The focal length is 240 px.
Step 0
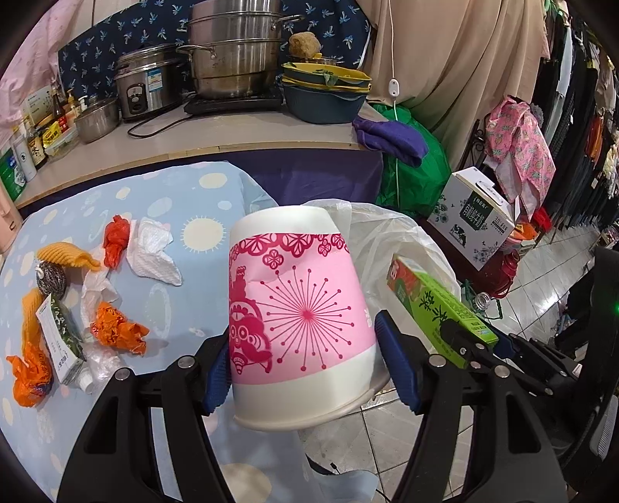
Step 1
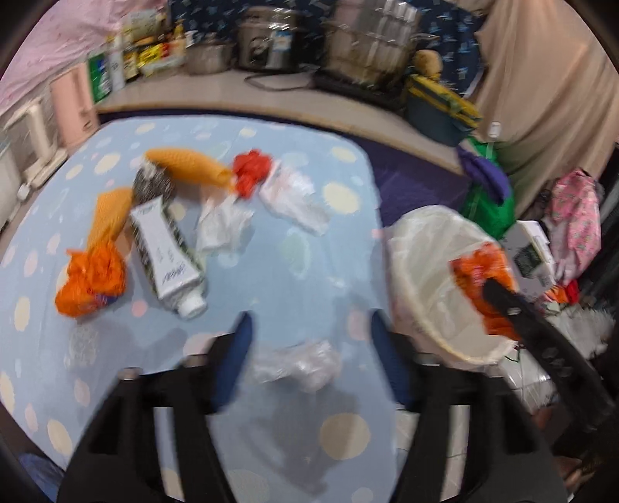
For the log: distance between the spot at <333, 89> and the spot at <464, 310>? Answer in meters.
Around 0.666 metres.
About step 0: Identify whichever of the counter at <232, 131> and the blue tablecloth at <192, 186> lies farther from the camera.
The counter.
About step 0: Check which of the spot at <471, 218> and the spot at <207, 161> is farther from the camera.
The spot at <471, 218>.
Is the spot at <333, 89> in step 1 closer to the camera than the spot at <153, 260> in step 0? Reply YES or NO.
NO.
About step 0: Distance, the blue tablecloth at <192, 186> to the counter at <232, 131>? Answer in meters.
Around 0.189 metres.
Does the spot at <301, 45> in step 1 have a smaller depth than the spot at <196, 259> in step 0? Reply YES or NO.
NO.
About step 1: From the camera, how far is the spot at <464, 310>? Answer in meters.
Around 0.393 metres.
